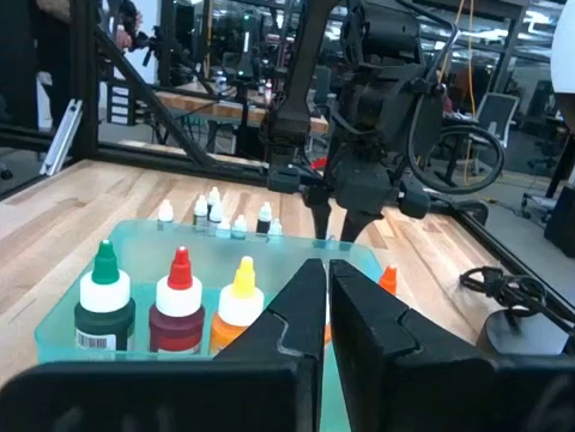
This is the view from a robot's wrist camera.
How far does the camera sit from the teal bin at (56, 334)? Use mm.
240 millimeters.
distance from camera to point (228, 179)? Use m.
Looks like 0.778 meters.
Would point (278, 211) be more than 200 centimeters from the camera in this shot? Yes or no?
No
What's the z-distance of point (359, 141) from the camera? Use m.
Its depth is about 0.397 meters.
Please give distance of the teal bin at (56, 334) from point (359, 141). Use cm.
They're about 30.5 centimeters apart.
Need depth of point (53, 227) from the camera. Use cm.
Maybe 49.6 centimeters.
